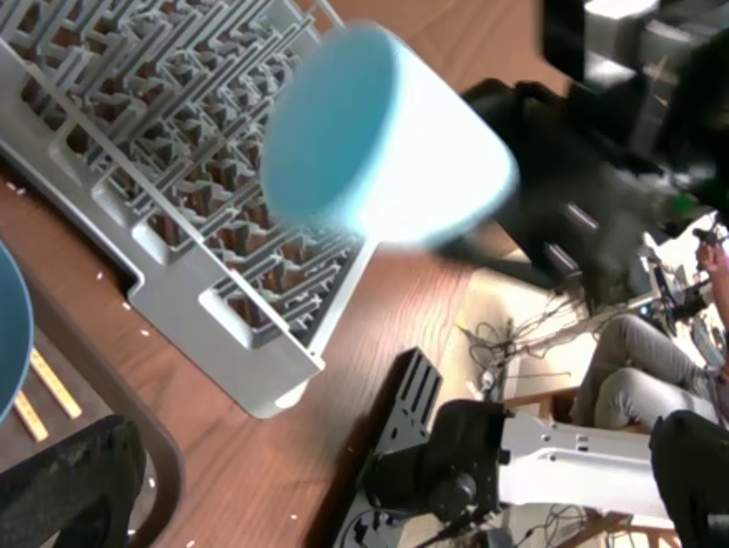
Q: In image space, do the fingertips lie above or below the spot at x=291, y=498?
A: above
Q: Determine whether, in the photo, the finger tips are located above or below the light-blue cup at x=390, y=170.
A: below
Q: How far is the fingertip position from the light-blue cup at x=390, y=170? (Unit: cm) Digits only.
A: 9.8
